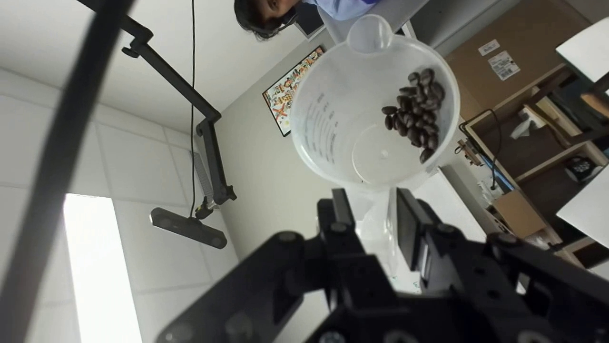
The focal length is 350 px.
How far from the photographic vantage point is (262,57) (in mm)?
3451

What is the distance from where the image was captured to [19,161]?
216.7cm

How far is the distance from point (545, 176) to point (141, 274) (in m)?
2.52

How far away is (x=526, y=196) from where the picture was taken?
1.67 meters

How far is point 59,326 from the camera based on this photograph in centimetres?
181.8

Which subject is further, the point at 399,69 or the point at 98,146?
the point at 98,146

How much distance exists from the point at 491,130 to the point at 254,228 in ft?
7.54

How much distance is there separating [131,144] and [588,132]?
3134 mm

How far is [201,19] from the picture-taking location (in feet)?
9.40

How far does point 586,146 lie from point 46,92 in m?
3.40

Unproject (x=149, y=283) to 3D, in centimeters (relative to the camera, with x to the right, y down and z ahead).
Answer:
(-106.7, 77.3, 241.6)

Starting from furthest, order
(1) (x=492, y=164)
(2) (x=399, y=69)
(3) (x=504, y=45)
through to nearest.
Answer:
(3) (x=504, y=45), (1) (x=492, y=164), (2) (x=399, y=69)

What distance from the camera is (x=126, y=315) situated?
2.13m

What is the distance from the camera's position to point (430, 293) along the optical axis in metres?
0.11

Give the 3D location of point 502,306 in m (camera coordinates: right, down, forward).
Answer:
(0.047, 0.032, 0.083)

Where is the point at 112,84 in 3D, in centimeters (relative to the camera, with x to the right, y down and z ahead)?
(-160.3, -72.8, 292.6)

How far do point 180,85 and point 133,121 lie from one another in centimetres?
271.0

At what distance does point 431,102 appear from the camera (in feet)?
0.61

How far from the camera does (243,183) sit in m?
3.63

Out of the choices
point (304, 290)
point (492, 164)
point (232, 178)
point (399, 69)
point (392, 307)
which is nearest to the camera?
point (392, 307)

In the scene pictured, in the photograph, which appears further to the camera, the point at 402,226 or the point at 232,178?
the point at 232,178

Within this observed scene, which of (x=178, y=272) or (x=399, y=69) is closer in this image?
(x=399, y=69)

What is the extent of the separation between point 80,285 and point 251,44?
2367 mm
